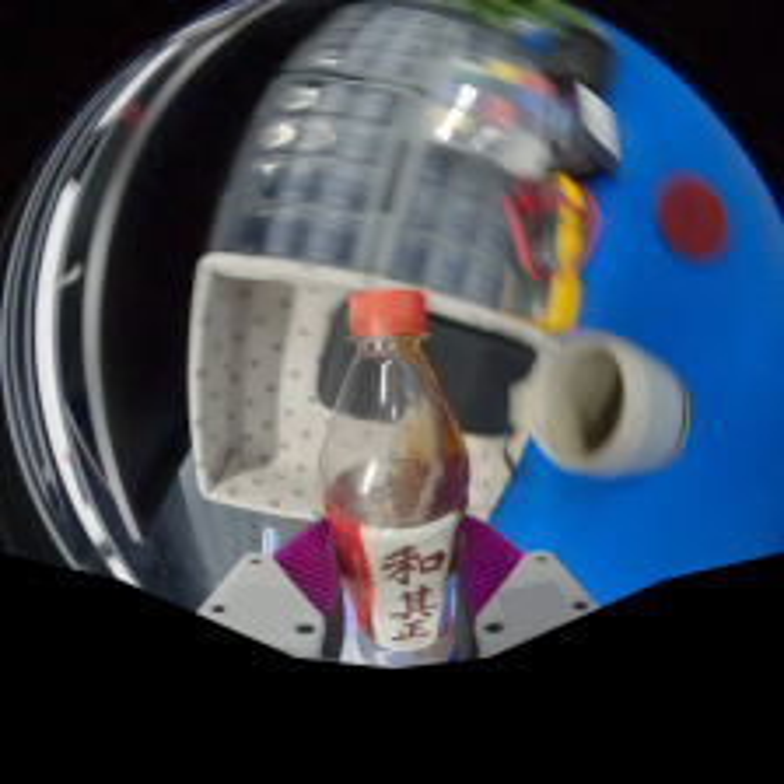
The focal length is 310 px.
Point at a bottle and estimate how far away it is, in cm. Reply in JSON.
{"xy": [393, 453], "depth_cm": 9.7}
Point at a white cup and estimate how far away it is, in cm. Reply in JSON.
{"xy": [596, 404], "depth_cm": 17.5}
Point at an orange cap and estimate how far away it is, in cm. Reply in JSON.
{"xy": [386, 313], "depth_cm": 9.6}
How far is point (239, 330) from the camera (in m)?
0.29
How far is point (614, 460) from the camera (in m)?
0.12
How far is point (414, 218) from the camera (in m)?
0.30
